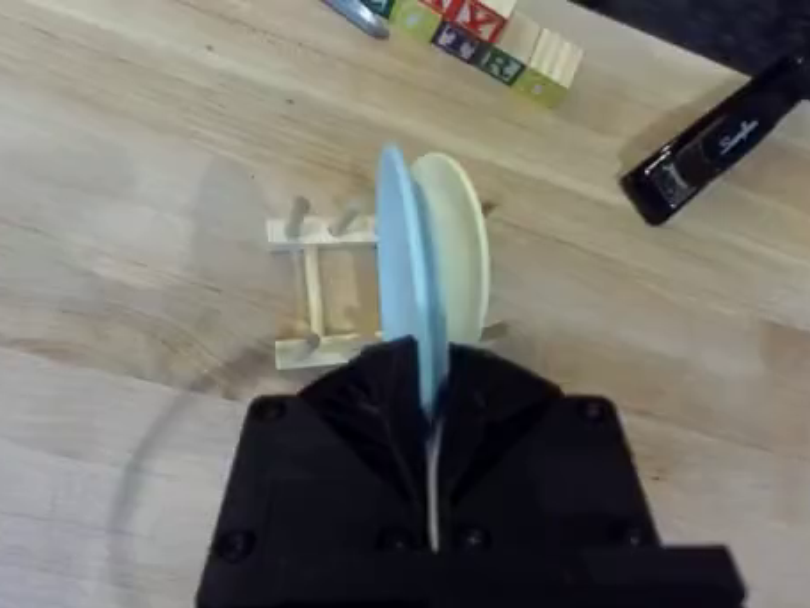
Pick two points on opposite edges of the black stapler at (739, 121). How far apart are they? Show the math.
Physical size ≈ 15.1 cm
Edge pixels: (635, 206), (804, 70)
Apparent size = √((804 − 635)² + (206 − 70)²) = 217 px
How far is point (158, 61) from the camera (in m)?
0.368
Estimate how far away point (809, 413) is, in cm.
45.9
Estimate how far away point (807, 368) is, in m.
0.464
